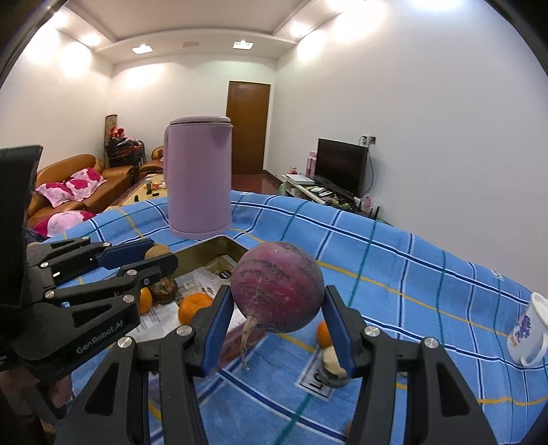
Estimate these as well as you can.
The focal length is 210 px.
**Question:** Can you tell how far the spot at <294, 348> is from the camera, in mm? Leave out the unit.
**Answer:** 202

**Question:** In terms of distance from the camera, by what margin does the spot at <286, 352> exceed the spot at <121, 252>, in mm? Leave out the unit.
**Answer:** 60

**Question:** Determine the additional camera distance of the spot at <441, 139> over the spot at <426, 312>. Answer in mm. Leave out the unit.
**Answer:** 712

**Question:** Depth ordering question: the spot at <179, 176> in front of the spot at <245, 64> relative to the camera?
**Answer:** Yep

